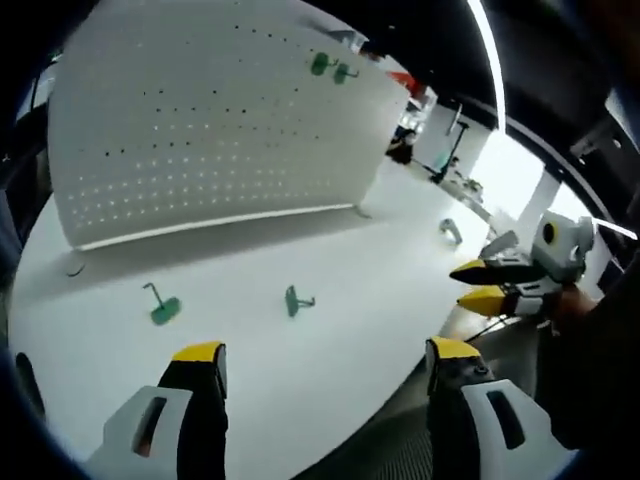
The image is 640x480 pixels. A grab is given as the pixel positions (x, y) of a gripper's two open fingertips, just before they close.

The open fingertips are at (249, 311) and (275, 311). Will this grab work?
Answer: No

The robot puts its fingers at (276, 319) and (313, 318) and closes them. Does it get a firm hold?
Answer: No

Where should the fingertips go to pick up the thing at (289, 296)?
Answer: [[280, 303], [301, 301]]

